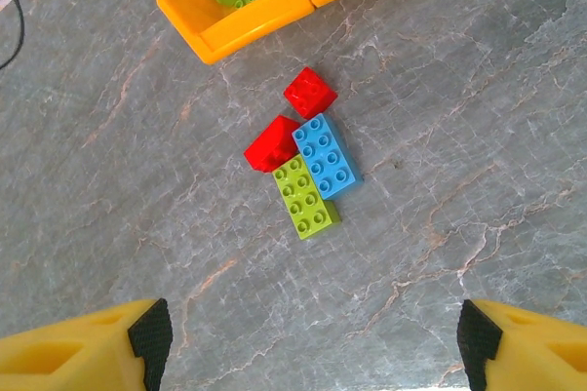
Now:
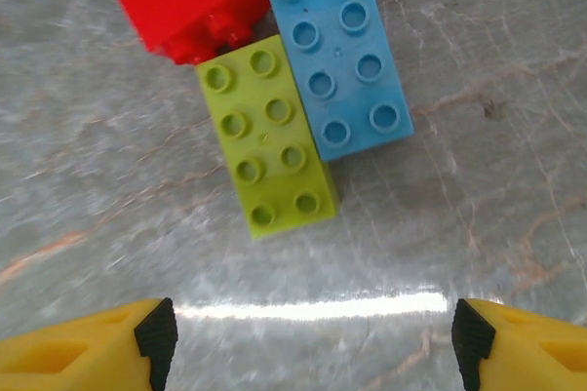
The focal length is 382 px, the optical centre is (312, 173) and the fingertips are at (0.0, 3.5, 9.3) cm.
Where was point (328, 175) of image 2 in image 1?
[325, 204]
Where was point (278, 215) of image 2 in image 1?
[308, 226]
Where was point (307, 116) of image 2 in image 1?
[314, 182]
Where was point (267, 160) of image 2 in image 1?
[301, 203]
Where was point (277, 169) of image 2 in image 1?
[305, 205]
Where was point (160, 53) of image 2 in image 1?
[258, 169]
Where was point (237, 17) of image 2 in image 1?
[283, 150]
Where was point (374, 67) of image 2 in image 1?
[333, 157]
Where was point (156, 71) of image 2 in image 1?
[260, 178]
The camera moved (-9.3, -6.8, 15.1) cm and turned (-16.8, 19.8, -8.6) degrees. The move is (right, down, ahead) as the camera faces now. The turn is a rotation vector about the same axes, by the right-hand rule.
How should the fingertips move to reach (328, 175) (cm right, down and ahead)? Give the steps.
Match in image 1: (325, 204)
Lens distortion: small
Without the rotation = (325, 204) rotated by (16.8, -19.8, 8.6) degrees = (191, 80)
Parallax in x = 191 - 328 = -137 px
Pixels from centre = 191 - 312 = -121 px
Depth = (focal length * move right - pixels from centre * move ahead) / parallax = (382 * (-9.3) - (-121) * 15.1) / (-137) = (-3552.6 - (-1827.1)) / (-137) = -1725.5 / (-137) = 12.6 cm
Right of the camera = (x - centre x) * depth / focal length = (328 - 312) * 12.6 / 382 = 0.5 cm
Down from the camera = (y - centre y) * depth / focal length = (175 - 173) * 12.6 / 382 = 0.1 cm
From the fingertips = (right, down, depth) - fingertips = (0.5, 0.1, 12.6) - (0.0, 3.5, 9.3) = (0.5, -3.4, 3.3) cm
Between the fingers? no
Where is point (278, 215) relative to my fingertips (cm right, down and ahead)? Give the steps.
Match in image 1: (308, 226)
Lens distortion: small
Without the rotation = (308, 226) rotated by (16.8, -19.8, 8.6) degrees = (169, 100)
Parallax in y = 100 - 215 = -115 px
Pixels from centre = 100 - 173 = -73 px
Depth = (focal length * move down - pixels from centre * move ahead) / parallax = (382 * (-6.8) - (-73) * 15.1) / (-115) = (-2597.6 - (-1102.3)) / (-115) = -1495.3 / (-115) = 13.0 cm
Right of the camera = (x - centre x) * depth / focal length = (278 - 312) * 13.0 / 382 = -1.2 cm
Down from the camera = (y - centre y) * depth / focal length = (215 - 173) * 13.0 / 382 = 1.4 cm
From the fingertips = (right, down, depth) - fingertips = (-1.2, 1.4, 13.0) - (0.0, 3.5, 9.3) = (-1.2, -2.1, 3.7) cm
Between the fingers? no
